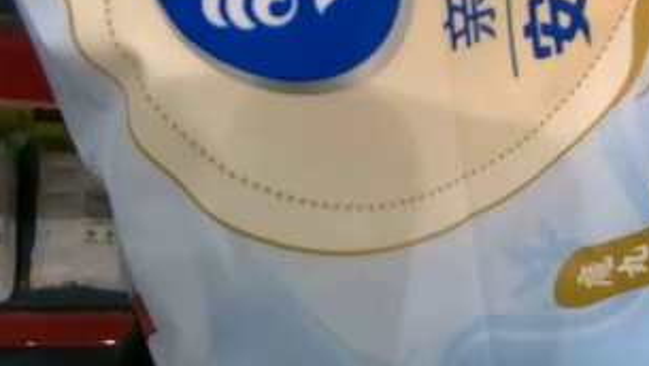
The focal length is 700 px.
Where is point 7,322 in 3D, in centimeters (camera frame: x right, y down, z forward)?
(-31.7, 14.1, 70.3)

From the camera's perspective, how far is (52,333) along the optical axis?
0.713m

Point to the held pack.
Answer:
[413,156]

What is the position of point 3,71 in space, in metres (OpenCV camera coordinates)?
(-0.164, -0.056, 0.367)

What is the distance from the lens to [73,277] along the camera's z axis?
71.7cm

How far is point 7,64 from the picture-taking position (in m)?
0.367

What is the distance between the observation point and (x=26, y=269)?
2.361 feet

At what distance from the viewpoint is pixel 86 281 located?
2.355ft

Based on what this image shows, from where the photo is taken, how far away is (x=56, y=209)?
29.33 inches

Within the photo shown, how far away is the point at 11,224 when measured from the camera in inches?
28.83

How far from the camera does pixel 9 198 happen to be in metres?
0.745
